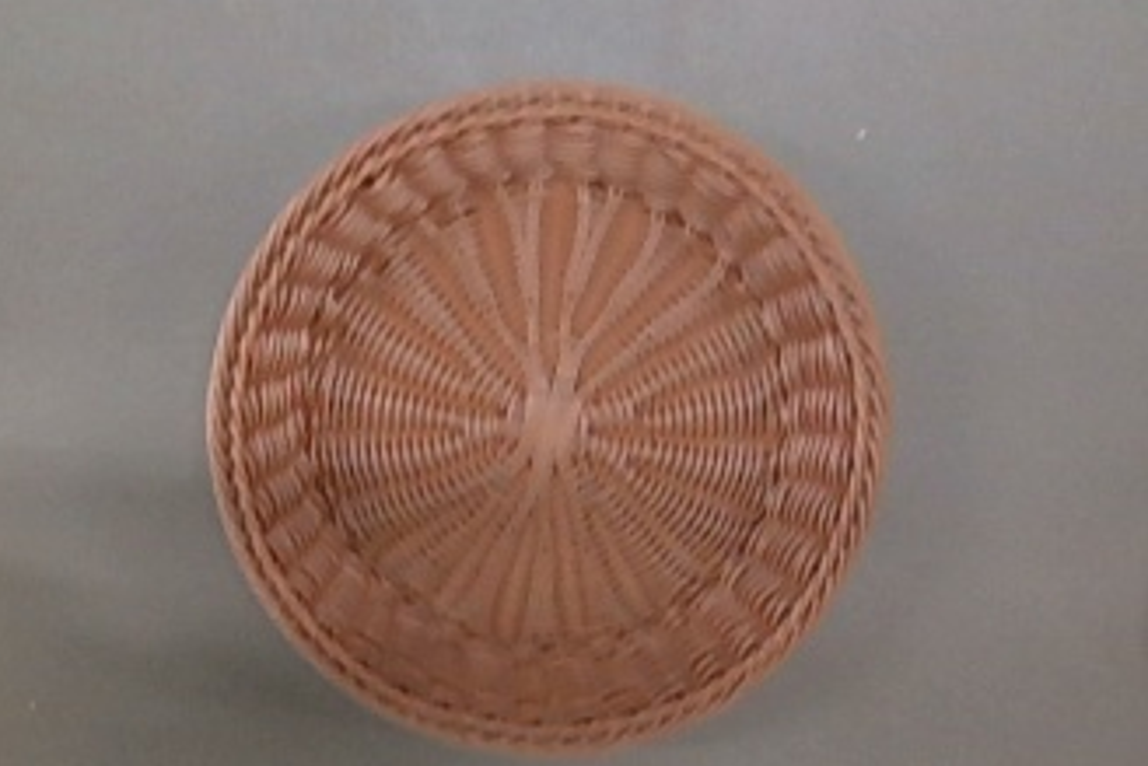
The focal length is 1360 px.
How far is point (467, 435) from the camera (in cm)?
62.8
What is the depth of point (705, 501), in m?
0.64
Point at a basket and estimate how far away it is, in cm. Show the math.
Position in the image: (551, 400)
Opposite edges: (311, 657), (789, 180)
Apparent size = sqrt((789 - 311)^2 + (657 - 180)^2) = 675 px
True size: about 29.1 cm
Distance = focal length * true size / apparent size = 1360 * 29.1 / 675 = 58.6 cm
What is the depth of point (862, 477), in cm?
59.5
